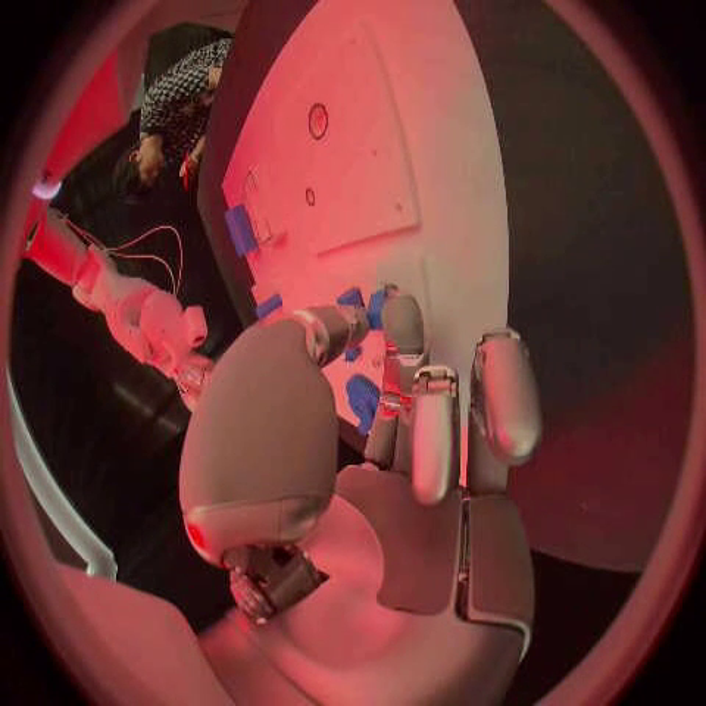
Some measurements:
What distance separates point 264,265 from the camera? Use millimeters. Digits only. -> 280
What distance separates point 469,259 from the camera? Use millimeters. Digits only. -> 100
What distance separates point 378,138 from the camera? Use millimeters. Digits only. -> 93
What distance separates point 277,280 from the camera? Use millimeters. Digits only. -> 267
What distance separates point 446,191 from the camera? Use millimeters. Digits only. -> 91
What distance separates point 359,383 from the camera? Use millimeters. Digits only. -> 234
